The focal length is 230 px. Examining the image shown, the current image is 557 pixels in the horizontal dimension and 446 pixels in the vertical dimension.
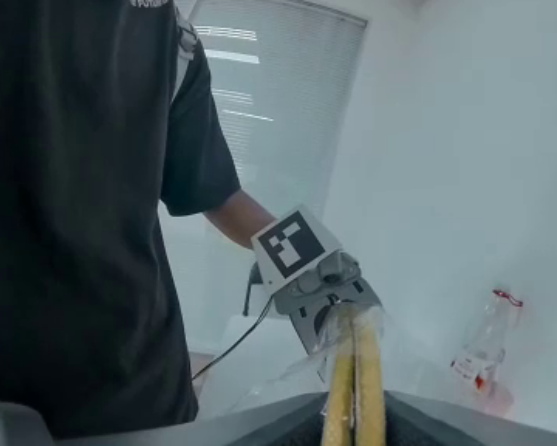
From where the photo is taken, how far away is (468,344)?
36.3 cm

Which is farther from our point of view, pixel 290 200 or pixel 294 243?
pixel 290 200

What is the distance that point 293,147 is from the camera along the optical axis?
1.48 meters

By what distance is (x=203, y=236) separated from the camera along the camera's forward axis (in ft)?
5.25

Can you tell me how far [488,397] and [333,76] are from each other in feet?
5.63

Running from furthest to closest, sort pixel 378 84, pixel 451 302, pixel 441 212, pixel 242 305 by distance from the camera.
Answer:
pixel 242 305 > pixel 378 84 > pixel 441 212 > pixel 451 302

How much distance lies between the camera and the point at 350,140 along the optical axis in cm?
140.4

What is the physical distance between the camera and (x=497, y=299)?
1.044 ft

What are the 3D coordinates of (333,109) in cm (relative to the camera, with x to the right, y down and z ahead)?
(30.2, -71.6, 141.9)

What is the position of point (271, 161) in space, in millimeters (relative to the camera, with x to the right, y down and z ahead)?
(-49, -376, 1508)

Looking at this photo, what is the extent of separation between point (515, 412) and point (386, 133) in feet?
4.01

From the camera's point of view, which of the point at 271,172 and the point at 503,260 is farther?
the point at 271,172

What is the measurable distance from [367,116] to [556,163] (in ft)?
3.79

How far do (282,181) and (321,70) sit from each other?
0.74 m

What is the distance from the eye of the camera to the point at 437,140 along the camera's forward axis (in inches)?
26.85

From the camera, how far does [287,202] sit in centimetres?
152.3

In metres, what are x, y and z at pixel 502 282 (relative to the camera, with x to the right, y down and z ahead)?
(0.465, 0.106, 0.333)

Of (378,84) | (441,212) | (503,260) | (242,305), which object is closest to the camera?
(503,260)

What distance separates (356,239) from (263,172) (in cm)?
72.2

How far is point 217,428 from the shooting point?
0.208ft

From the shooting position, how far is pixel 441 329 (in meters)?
0.48

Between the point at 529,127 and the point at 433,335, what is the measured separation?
61.1 centimetres

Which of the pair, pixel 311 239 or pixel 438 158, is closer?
pixel 311 239
